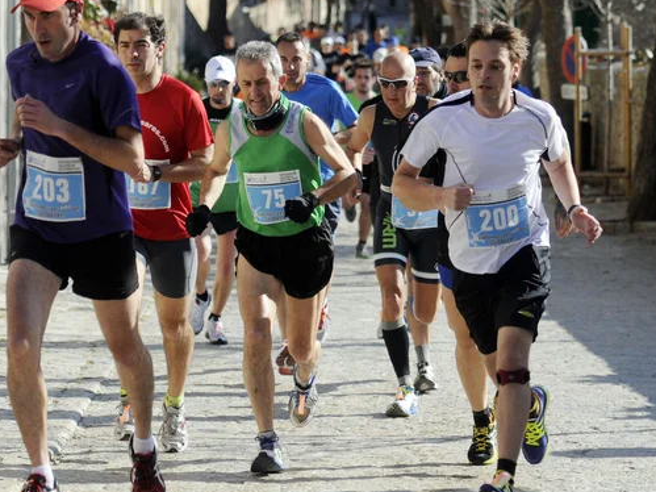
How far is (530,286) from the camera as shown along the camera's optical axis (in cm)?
754

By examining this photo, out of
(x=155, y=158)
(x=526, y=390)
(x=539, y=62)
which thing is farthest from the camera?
(x=539, y=62)

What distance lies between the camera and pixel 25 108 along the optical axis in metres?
6.64

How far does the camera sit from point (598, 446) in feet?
29.1

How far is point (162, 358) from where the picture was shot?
11916 millimetres

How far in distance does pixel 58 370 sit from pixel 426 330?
2.20 meters

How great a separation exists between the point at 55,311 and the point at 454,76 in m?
4.81

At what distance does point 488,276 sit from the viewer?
763cm

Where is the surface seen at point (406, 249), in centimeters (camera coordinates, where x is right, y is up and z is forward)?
(44, -2, 1033)

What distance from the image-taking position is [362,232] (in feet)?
62.0

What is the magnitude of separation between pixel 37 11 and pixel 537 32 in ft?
99.6

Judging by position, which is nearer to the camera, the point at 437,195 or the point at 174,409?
the point at 437,195

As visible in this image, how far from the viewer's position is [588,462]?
27.8ft

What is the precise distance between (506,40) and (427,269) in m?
2.95

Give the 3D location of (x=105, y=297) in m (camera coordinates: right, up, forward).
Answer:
(-0.85, -0.20, 7.12)

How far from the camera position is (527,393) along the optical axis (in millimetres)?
7318

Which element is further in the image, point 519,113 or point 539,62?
point 539,62

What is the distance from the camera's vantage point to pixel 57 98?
688 cm

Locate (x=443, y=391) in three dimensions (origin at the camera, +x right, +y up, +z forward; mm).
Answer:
(665, -836, 10718)

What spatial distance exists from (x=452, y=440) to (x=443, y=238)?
1337mm

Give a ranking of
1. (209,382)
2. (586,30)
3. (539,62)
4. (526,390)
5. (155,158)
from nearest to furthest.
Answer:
(526,390) → (155,158) → (209,382) → (539,62) → (586,30)

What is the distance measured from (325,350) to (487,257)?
16.1 feet

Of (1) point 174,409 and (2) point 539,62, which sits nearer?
(1) point 174,409
